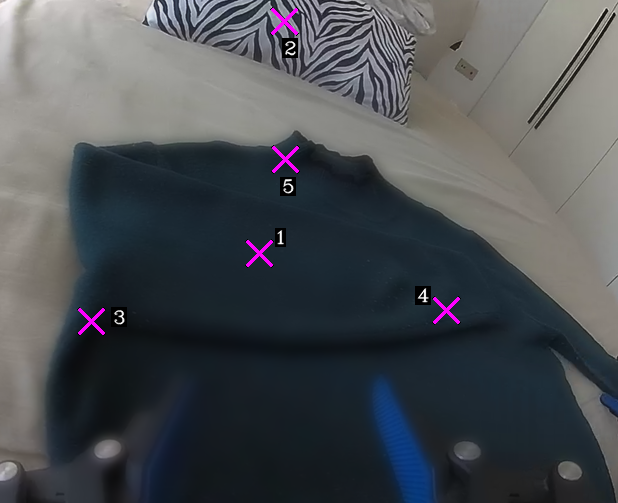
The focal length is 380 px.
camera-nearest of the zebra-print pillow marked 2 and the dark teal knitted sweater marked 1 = dark teal knitted sweater
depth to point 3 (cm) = 15
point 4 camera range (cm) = 32
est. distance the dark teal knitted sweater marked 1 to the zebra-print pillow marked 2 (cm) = 60
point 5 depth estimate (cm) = 35
